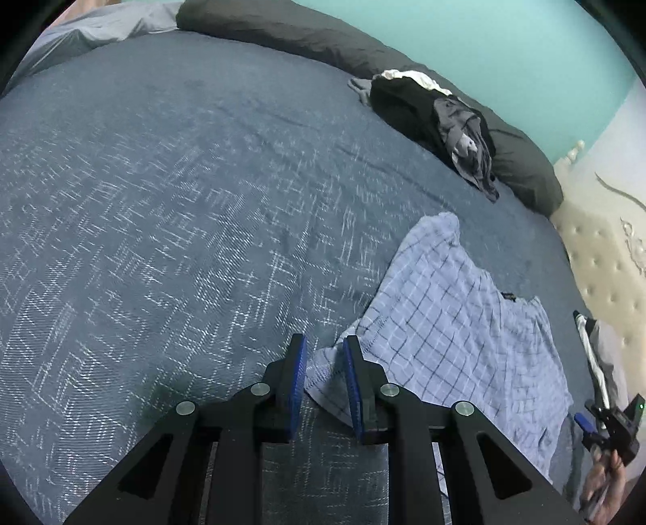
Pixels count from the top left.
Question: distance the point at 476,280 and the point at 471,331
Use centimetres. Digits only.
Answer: 6.0

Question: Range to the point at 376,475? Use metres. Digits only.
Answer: 0.106

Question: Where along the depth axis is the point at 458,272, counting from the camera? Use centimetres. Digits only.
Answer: 21.9

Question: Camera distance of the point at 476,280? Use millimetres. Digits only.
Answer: 223

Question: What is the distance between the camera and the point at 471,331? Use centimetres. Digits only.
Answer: 19.1

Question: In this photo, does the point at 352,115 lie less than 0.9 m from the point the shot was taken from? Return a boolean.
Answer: true

